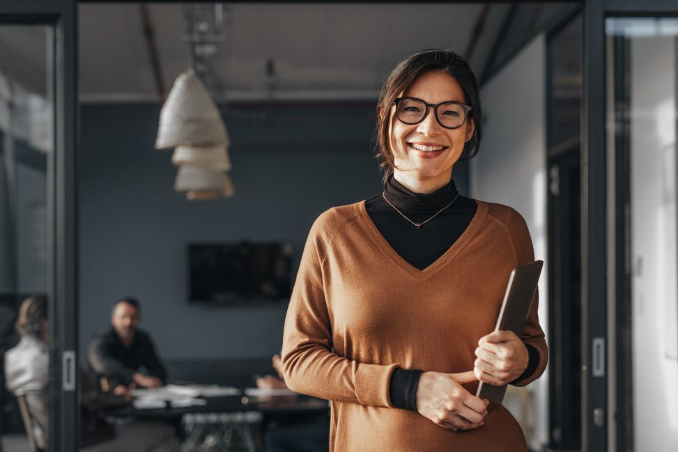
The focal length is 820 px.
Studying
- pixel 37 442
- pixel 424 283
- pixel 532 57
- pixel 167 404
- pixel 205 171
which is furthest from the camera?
pixel 532 57

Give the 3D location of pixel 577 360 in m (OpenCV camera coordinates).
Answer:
(1.89, 1.06, 6.50)

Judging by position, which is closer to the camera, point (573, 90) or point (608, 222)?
point (608, 222)

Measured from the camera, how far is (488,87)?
8594 mm

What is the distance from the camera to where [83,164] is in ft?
28.6

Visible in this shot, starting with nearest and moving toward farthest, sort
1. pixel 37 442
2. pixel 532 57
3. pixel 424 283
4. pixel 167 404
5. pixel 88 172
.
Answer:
pixel 424 283
pixel 37 442
pixel 167 404
pixel 532 57
pixel 88 172

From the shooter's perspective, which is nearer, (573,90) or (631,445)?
(631,445)

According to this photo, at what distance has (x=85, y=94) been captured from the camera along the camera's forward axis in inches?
343

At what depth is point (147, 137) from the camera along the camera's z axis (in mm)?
8808

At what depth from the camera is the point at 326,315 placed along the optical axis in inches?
63.7

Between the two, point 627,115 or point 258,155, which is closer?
point 627,115

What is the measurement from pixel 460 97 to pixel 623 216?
4.39 feet

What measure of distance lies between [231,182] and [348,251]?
7.42 meters

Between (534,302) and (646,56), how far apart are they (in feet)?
4.72

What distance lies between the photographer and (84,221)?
8.74 metres

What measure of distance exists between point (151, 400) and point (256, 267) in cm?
421

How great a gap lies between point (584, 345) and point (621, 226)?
444 mm

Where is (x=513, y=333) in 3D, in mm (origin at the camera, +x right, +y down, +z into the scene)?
(321, 197, 1503)

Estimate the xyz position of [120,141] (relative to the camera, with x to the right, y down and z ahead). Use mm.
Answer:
(-2354, -907, 8783)

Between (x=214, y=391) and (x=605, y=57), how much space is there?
3.24 m

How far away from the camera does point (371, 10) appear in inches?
294

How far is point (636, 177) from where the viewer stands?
2762 millimetres

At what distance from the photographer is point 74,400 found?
244 cm
